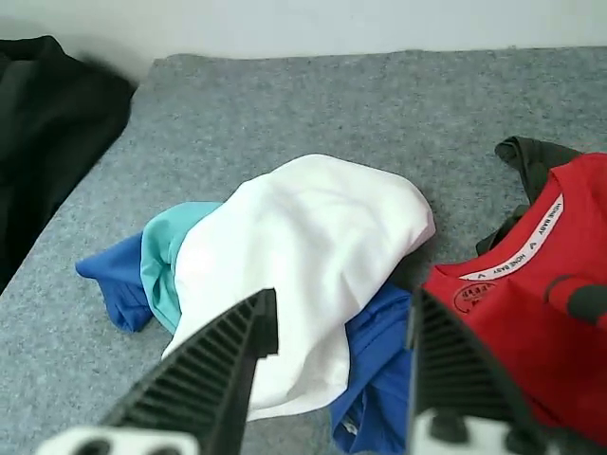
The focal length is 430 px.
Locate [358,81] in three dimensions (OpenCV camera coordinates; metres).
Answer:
(0.067, -0.174, 0.512)

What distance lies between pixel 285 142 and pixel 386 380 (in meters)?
0.29

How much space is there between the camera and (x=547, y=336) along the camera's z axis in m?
0.26

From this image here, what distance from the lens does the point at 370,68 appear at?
20.49 inches

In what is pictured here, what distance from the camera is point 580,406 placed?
25.1 centimetres

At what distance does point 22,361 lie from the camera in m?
0.41

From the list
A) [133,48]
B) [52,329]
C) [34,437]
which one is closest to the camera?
[34,437]

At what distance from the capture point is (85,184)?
529 millimetres

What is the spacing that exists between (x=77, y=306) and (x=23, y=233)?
5.92 inches

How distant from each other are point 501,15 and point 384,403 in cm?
41.6

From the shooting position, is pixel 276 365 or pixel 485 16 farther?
pixel 485 16

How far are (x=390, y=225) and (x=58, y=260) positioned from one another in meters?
0.36

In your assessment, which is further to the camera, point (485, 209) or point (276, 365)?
point (485, 209)

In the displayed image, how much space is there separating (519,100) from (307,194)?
10.14 inches

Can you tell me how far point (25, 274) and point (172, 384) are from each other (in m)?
0.47

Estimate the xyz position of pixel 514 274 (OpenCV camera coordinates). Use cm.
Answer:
(14.4, 3.2, 29.2)

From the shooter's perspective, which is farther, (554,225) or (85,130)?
(85,130)

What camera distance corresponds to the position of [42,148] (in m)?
0.52

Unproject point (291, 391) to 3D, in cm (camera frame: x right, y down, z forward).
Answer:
(-0.6, 10.3, 26.8)

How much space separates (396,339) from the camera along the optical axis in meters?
0.31

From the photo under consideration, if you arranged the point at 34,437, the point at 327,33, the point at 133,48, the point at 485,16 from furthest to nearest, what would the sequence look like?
1. the point at 133,48
2. the point at 327,33
3. the point at 485,16
4. the point at 34,437

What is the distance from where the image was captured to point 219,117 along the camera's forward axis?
0.54m

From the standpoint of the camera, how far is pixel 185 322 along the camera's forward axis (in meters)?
0.31
